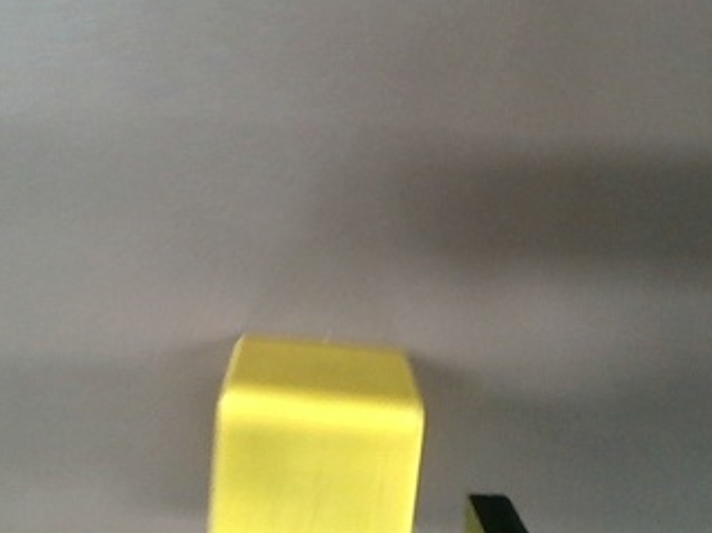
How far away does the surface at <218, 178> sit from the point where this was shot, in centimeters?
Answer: The camera is 24.9 cm from the surface at <218, 178>.
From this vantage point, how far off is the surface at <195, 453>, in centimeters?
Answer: Estimated at 26.5 cm.
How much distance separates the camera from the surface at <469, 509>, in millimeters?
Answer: 145 mm, roughly.
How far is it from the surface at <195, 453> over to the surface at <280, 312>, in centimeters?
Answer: Somewhere around 5.1 cm.
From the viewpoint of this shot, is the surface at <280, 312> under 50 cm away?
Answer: yes
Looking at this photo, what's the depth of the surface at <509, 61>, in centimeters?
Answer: Close to 24.7 cm.
